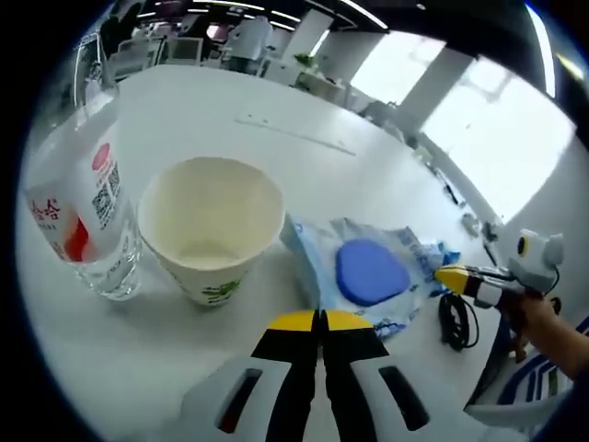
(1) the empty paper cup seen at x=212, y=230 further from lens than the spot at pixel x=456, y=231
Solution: No
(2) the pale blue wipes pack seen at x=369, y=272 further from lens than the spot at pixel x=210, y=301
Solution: Yes
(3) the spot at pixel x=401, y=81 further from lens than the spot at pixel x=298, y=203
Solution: Yes
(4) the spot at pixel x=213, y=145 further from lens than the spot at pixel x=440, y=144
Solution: No
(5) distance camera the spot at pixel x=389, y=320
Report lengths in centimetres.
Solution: 15.2 centimeters
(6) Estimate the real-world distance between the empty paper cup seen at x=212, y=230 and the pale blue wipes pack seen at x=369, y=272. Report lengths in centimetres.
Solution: 13.8 centimeters
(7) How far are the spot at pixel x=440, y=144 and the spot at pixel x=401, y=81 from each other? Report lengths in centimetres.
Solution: 147.2 centimeters
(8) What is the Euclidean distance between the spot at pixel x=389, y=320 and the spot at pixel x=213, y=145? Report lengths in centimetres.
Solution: 30.0 centimeters
